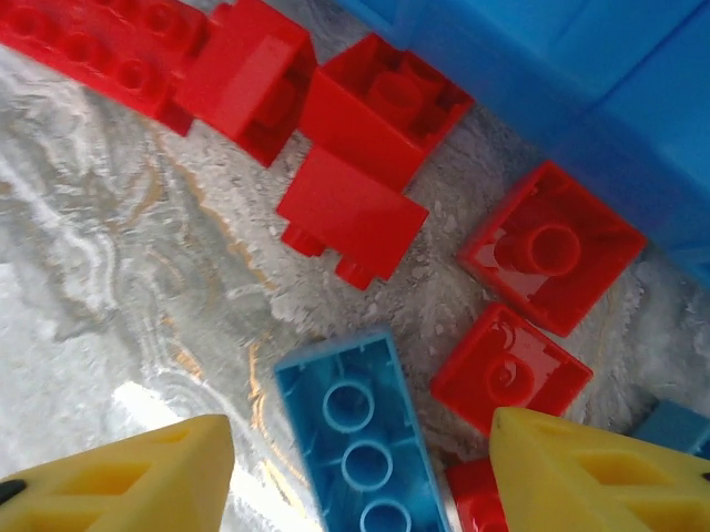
Which is nearer to us in this shot, the spot at 92,460 or the spot at 266,367?
spot at 92,460

From the camera, how far is the spot at 525,256? Use inches. Number only.
4.3

How far does the camera sit from the spot at 432,74? Use inches. Number only.
4.4

What distance is the spot at 627,348 from the camera at? Use inches. Number only.
5.1

dist the spot at 627,348 to the spot at 266,367? Use inches. Number only.
4.3

